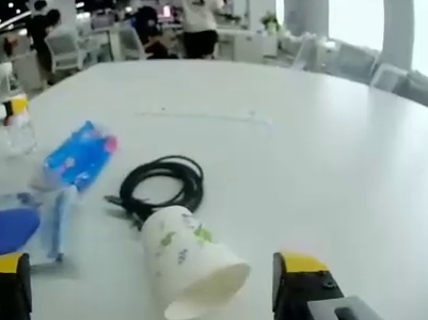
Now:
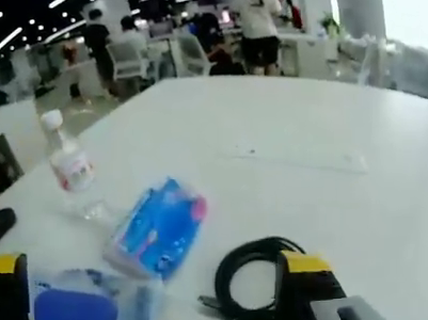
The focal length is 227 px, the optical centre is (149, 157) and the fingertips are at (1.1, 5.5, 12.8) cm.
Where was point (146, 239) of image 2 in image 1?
[64, 162]
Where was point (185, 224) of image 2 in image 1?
[98, 154]
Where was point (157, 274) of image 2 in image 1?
[73, 186]
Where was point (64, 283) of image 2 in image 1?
out of view
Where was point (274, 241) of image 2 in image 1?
[172, 160]
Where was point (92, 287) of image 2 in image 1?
[20, 205]
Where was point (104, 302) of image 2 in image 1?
[29, 213]
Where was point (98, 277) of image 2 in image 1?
[26, 198]
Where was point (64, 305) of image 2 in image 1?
out of view
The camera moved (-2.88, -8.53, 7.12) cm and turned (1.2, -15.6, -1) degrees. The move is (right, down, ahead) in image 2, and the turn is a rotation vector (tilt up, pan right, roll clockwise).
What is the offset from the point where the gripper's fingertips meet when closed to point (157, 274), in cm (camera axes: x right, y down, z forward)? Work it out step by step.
Same point in image 1: (73, 186)
Lens distortion: too large to triangulate
Estimated depth ≈ 22.1 cm
Right of the camera ≈ 0.8 cm
Down from the camera ≈ 12.6 cm
From the fingertips = (right, down, depth) − fingertips = (0.8, 12.6, 22.1) − (1.1, 5.5, 12.8) = (-0.3, 7.1, 9.3) cm
Would closing now pinch that exact spot? no
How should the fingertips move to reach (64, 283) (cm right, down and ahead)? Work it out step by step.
Same point in image 1: out of view, so can't triangulate
Estimated depth ≈ 23.9 cm
Right of the camera ≈ -10.7 cm
Down from the camera ≈ 15.8 cm
From the fingertips = (right, down, depth) − fingertips = (-10.7, 15.8, 23.9) − (1.1, 5.5, 12.8) = (-11.8, 10.3, 11.1) cm
Would closing now pinch that exact spot? no
